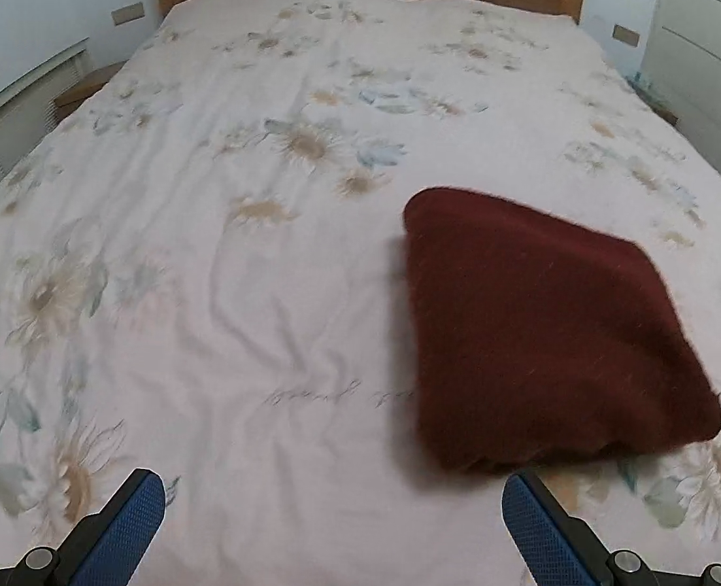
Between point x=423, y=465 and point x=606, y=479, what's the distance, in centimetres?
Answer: My estimate is 15.4 cm.
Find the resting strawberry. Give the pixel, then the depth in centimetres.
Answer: I can't tell, because I don't see any resting strawberry.
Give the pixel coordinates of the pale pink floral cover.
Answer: x=261, y=241
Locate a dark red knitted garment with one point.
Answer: x=543, y=333
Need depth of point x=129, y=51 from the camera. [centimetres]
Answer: Close to 145.5 cm.
